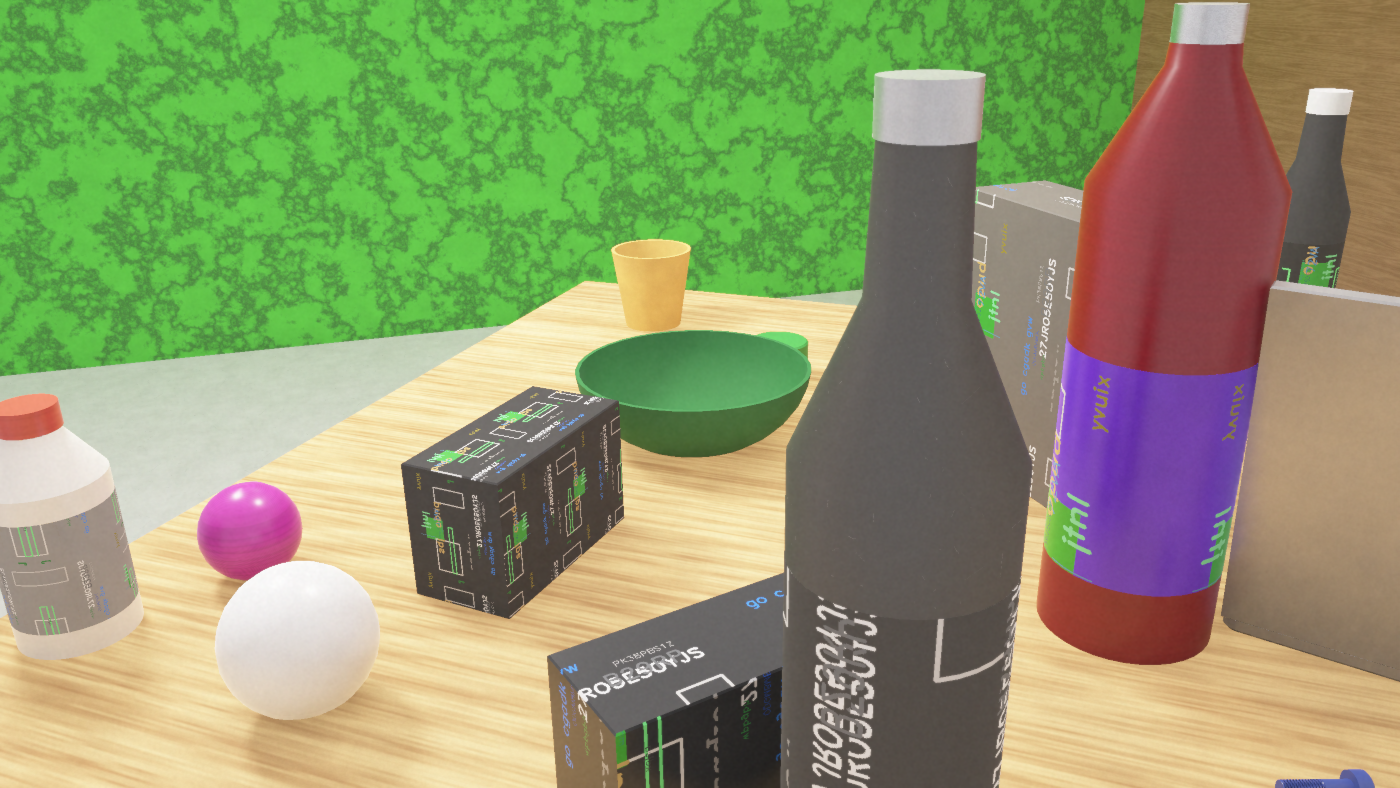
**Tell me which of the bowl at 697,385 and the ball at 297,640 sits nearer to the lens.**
The ball is nearer.

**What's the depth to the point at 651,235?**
It's about 374.1 cm away.

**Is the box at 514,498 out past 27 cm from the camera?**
yep

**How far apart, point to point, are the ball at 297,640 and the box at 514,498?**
Close to 13.7 cm.

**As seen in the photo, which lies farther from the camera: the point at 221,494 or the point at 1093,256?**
The point at 221,494, by depth.

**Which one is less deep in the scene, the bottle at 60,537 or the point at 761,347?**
Should be the bottle at 60,537.

